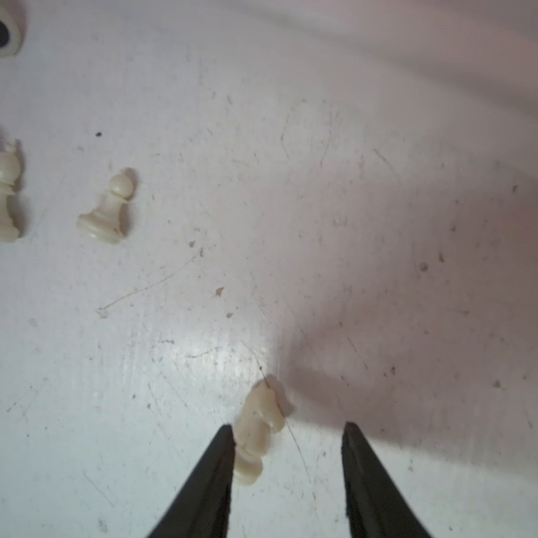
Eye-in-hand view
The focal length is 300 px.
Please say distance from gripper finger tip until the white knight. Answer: The gap is 2.5 cm.
